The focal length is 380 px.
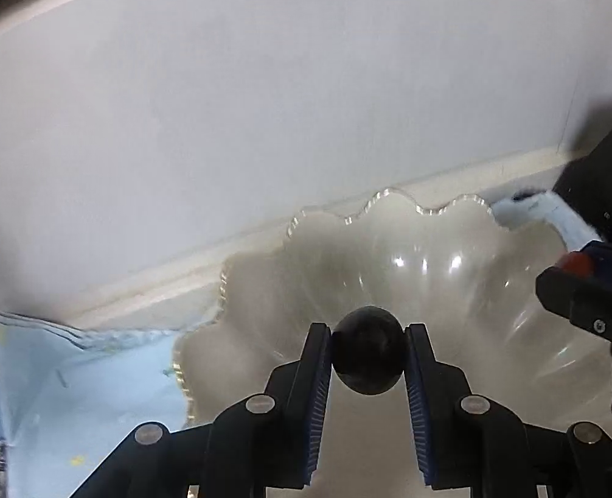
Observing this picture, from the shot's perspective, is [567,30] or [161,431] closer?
[161,431]

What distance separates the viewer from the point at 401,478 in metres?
0.182

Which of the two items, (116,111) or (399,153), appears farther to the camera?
(399,153)

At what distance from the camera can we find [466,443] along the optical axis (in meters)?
0.066

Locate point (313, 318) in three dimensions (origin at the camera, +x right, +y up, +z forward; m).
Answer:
(0.005, -0.046, 0.250)

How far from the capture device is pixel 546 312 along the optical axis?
0.731 ft

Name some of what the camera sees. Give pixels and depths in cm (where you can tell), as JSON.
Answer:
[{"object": "light blue cloth", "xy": [86, 374], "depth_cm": 23.8}, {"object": "dark round fruit", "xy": [369, 355], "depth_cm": 11.0}, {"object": "clear glass bowl", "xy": [432, 245]}]

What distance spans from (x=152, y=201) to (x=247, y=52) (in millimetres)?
105

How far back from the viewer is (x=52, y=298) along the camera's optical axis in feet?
0.756

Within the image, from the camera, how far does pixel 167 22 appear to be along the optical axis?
0.151 metres

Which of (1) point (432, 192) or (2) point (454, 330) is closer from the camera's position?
(2) point (454, 330)

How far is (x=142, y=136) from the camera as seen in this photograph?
7.37 inches

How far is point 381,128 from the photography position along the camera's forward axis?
0.798 ft

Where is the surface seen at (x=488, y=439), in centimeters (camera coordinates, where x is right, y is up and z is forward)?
(3.5, -3.9, 6.2)

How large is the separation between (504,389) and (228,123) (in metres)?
0.239

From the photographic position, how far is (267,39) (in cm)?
17.6

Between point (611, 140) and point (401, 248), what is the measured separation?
231 mm

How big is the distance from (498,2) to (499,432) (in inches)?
10.48
